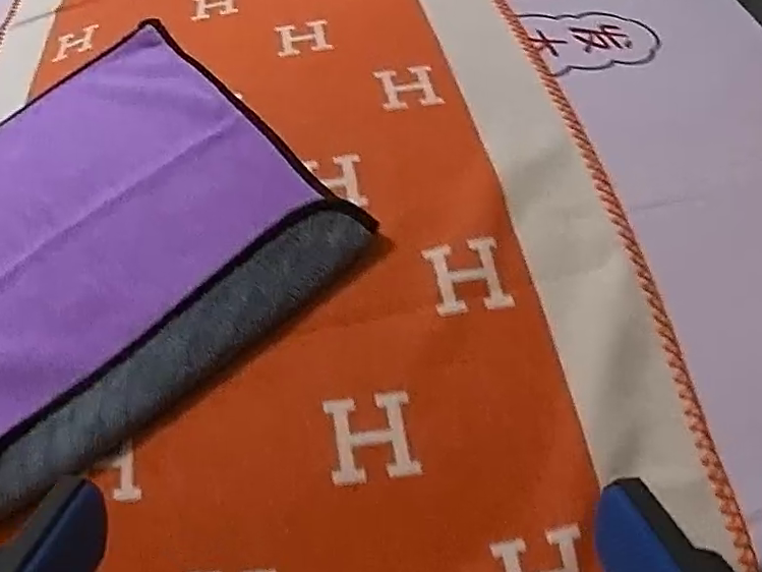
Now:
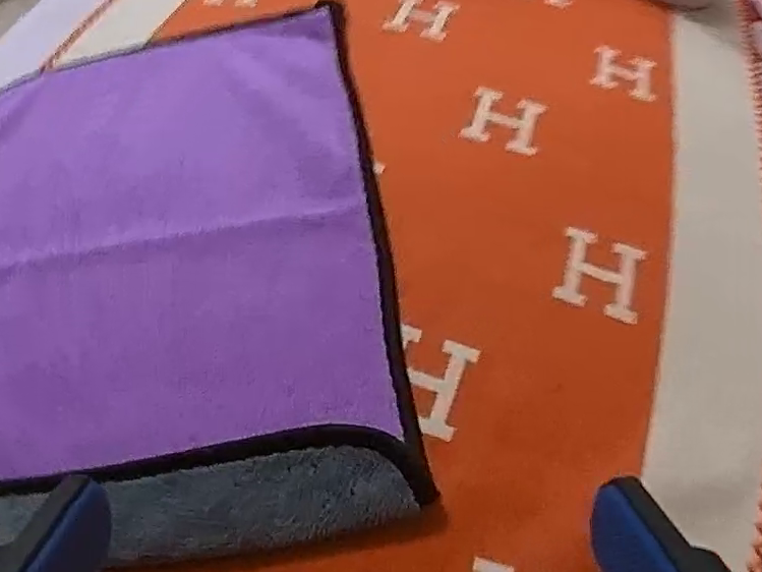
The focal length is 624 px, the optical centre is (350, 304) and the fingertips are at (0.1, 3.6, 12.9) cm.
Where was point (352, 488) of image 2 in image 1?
[326, 240]
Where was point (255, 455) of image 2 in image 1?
[257, 250]
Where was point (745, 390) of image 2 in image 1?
[535, 105]
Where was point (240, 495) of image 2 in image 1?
[261, 279]
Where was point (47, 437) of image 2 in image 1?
[105, 337]
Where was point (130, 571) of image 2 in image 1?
[213, 375]
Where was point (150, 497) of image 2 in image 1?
[204, 314]
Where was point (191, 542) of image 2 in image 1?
[246, 325]
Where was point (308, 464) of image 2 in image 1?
[292, 240]
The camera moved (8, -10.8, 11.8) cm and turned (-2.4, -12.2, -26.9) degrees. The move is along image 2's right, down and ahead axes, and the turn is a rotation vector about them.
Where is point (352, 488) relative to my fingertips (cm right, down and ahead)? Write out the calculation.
Same point in image 1: (326, 240)
Lens distortion: small
Corrected for the turn = (326, 240) rotated by (2.4, 12.2, 26.9) degrees = (494, 240)
Disparity in y = 240 − 488 = -248 px
Pixels from centre = 240 − 304 = -64 px
Depth = (focal length × move down − pixels from centre × move ahead) / disparity = (624 × (-10.8) − (-64) × 11.8) / (-248) = (-6739.2 − (-755.2)) / (-248) = -5984 / (-248) = 24.1 cm
Right of the camera ≈ 0.1 cm
Down from the camera ≈ 7.3 cm
From the fingertips = (right, down, depth) − fingertips = (0.1, 7.3, 24.1) − (0.1, 3.6, 12.9) = (0.0, 3.7, 11.2) cm
Between the fingers? no
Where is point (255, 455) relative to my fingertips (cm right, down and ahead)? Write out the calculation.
Same point in image 1: (257, 250)
Lens distortion: small
Corrected for the turn = (257, 250) rotated by (2.4, 12.2, 26.9) degrees = (426, 219)
Disparity in y = 219 − 455 = -236 px
Pixels from centre = 219 − 304 = -85 px
Depth = (focal length × move down − pixels from centre × move ahead) / disparity = (624 × (-10.8) − (-85) × 11.8) / (-236) = (-6739.2 − (-1003)) / (-236) = -5736.2 / (-236) = 24.3 cm
Right of the camera ≈ -3.8 cm
Down from the camera ≈ 6.0 cm
From the fingertips = (right, down, depth) − fingertips = (-3.8, 6.0, 24.3) − (0.1, 3.6, 12.9) = (-3.9, 2.4, 11.4) cm
Between the fingers? no
